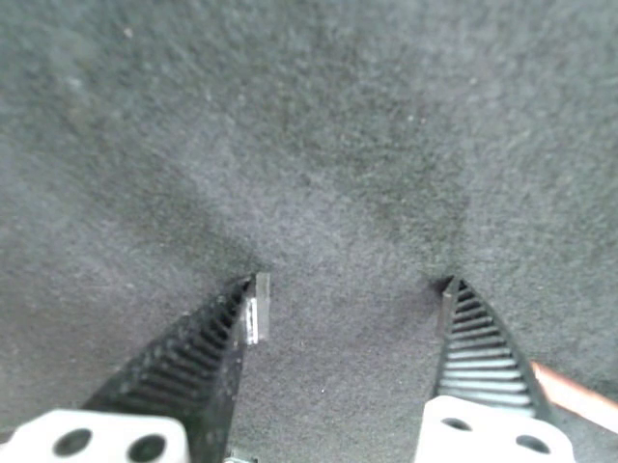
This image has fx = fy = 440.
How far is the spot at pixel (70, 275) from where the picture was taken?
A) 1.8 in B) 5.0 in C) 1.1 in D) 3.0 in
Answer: B) 5.0 in
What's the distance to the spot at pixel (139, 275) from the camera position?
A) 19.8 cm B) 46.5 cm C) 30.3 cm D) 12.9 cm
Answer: D) 12.9 cm
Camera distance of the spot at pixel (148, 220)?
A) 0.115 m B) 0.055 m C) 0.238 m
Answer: A) 0.115 m
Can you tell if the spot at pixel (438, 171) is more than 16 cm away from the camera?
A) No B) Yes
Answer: A) No
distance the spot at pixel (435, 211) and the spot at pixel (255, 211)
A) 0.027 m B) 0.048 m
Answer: B) 0.048 m
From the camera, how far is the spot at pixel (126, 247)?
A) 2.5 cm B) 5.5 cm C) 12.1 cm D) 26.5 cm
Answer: C) 12.1 cm
